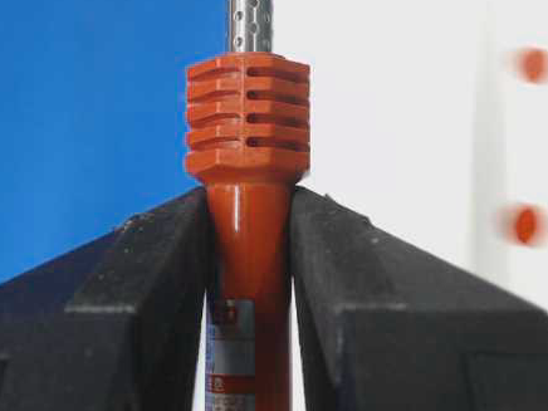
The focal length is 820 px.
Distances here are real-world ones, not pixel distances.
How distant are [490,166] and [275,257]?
185mm

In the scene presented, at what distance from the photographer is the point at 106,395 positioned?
0.071 meters

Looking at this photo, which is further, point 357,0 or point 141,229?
point 357,0

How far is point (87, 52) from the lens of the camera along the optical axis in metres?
0.317

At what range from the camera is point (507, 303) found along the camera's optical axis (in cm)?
8.7

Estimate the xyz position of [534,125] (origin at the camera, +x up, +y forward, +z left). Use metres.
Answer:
(0.031, 0.319, -0.101)

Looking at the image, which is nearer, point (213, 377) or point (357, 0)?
point (213, 377)

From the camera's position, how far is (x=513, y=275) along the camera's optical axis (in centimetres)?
30.7

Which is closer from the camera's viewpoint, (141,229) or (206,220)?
(141,229)

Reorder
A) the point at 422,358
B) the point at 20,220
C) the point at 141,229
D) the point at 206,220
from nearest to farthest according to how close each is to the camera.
the point at 422,358 < the point at 141,229 < the point at 206,220 < the point at 20,220

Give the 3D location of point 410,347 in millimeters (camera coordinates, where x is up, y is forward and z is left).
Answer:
(-14, 79, -13)

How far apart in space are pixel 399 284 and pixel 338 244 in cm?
2.0

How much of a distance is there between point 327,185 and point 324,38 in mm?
60

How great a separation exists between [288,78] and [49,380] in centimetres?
9.2

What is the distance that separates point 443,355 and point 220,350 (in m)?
0.078

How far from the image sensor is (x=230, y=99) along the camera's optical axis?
148mm

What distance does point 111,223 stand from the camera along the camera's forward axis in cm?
30.6

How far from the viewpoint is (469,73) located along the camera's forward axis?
1.068 ft

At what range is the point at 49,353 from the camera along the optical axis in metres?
0.076

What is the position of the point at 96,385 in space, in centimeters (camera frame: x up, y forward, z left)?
(-1.6, 7.2, 1.6)

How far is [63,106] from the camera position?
31.3 cm

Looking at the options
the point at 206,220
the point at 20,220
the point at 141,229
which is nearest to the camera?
the point at 141,229

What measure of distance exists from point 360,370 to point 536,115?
26.6cm
